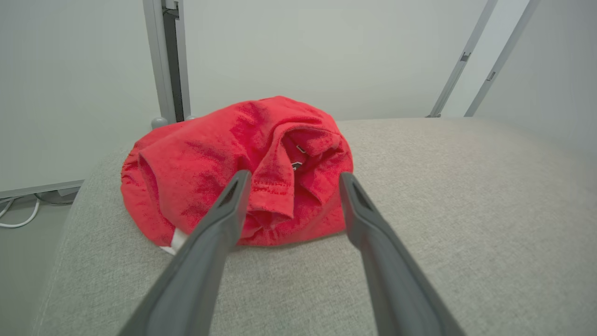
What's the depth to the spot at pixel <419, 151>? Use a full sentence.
Measured from the camera, the spot at pixel <419, 151> is 35.5 centimeters away.
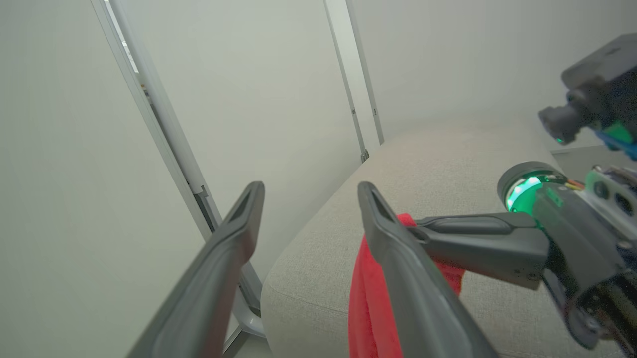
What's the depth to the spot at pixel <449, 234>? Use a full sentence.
Measured from the camera, the spot at pixel <449, 234> is 13.2 centimeters away.
